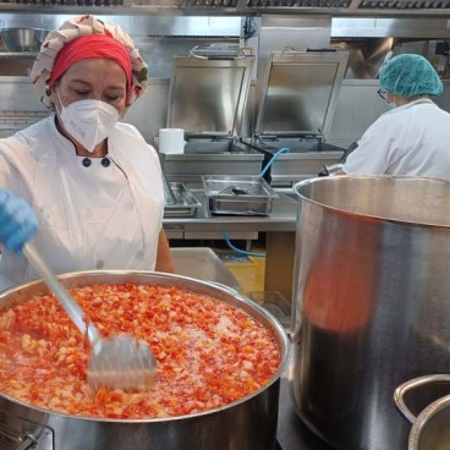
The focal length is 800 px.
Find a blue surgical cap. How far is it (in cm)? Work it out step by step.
Pixel: (410, 76)
Opposite edges: (382, 71), (440, 82)
Span in the image = √((440 − 382)² + (82 − 71)²) = 59 px
Physical span ≈ 23.9 cm
Distance from the camera = focal length × physical span ÷ span in the image = 800 × 23.9 ÷ 59 = 324.1 cm
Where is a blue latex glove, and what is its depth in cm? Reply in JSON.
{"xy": [4, 219], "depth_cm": 145.1}
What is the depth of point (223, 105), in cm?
443.3
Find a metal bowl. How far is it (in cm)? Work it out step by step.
Pixel: (23, 38)
Opposite edges: (3, 39), (45, 37)
Span in the image = √((45 − 3)² + (39 − 37)²) = 42 px
Physical span ≈ 22.7 cm
Distance from the camera = focal length × physical span ÷ span in the image = 800 × 22.7 ÷ 42 = 432.4 cm
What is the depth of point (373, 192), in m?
1.608
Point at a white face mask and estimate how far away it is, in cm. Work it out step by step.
Pixel: (88, 121)
Opposite edges: (60, 116), (114, 126)
Span in the image = √((114 − 60)² + (126 − 116)²) = 55 px
Physical span ≈ 12.9 cm
Distance from the camera = focal length × physical span ÷ span in the image = 800 × 12.9 ÷ 55 = 187.6 cm
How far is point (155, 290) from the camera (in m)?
1.740
